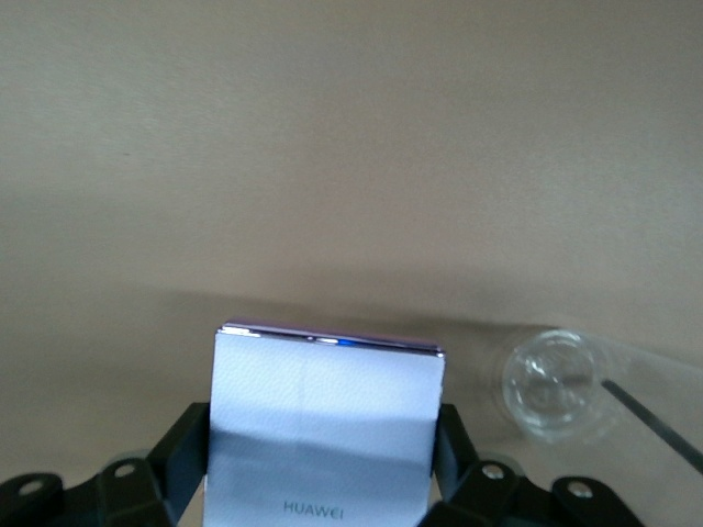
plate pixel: Not found.
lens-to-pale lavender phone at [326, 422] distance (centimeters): 13.4
